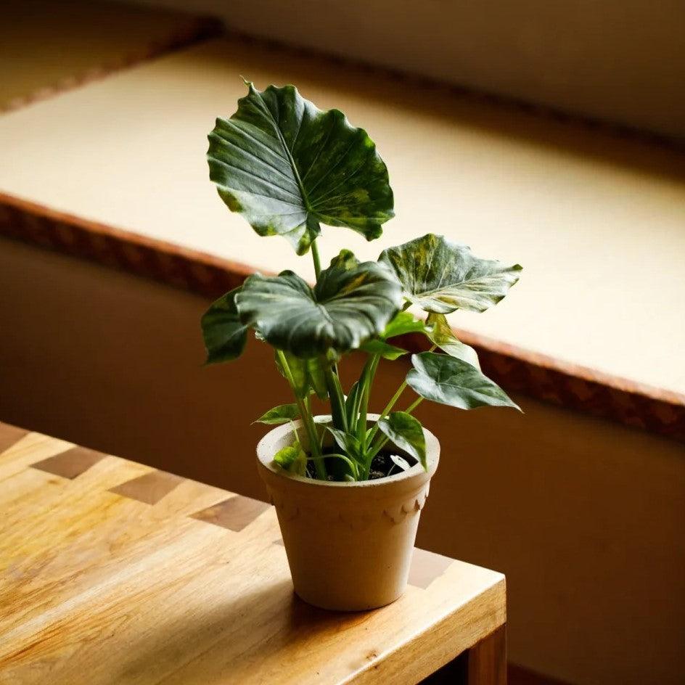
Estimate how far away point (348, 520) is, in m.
2.19
